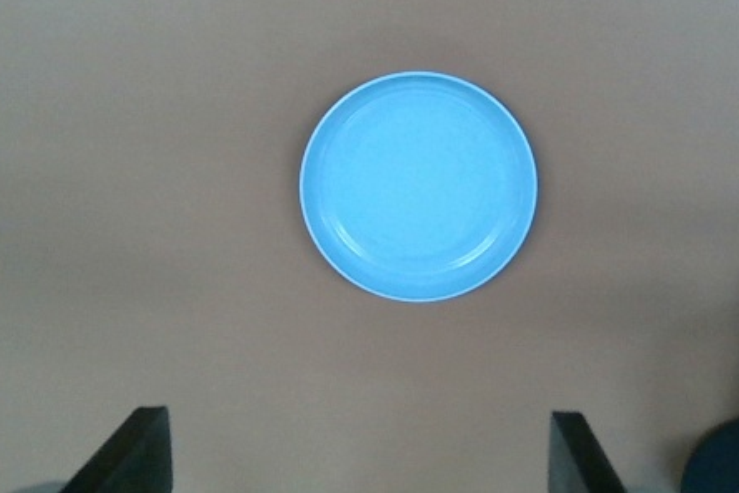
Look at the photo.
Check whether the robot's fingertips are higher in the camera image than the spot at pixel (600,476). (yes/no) yes
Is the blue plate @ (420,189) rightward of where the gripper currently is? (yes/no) yes
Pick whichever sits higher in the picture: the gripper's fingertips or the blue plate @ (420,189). the blue plate @ (420,189)
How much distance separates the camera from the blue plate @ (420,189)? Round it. 56 cm
